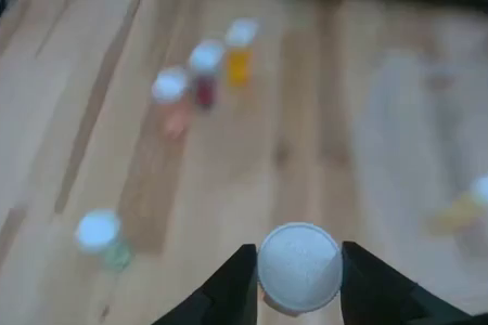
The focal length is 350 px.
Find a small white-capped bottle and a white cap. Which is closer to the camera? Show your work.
Small white-capped bottle: at (100, 238), depth ≈ 22.8 cm
White cap: at (170, 85), depth ≈ 29.3 cm
Comparison: 22.8 < 29.3
Closer: small white-capped bottle
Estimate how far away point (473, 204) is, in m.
0.293
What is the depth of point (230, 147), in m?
0.345
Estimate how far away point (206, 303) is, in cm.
7.0
